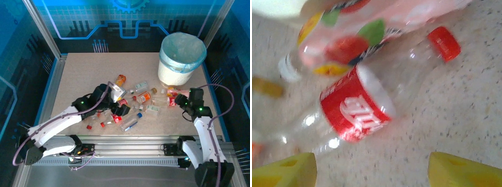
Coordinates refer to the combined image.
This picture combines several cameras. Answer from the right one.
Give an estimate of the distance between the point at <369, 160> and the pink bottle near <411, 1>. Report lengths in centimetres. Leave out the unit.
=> 16.5
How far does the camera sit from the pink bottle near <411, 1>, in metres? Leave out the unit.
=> 0.170
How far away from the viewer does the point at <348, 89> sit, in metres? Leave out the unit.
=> 0.179
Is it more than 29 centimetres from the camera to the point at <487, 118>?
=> No.
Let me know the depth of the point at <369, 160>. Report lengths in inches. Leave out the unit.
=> 9.2
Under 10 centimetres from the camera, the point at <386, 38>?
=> No.
